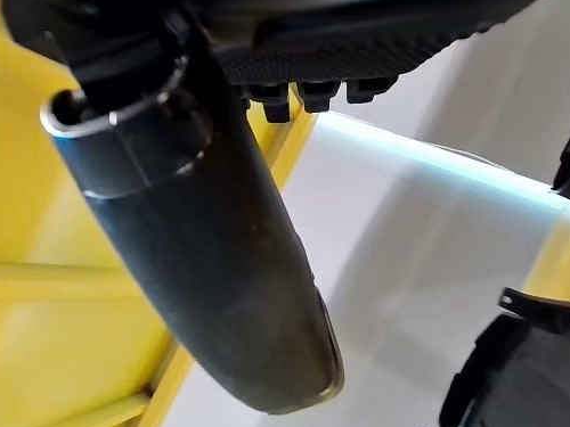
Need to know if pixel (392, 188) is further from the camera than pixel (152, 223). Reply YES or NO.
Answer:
YES.
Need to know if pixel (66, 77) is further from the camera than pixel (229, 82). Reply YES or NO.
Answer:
YES.
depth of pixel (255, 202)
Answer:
6.8 centimetres.
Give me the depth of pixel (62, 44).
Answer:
4.9 centimetres.
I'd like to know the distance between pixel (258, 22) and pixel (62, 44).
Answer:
2.9 centimetres.
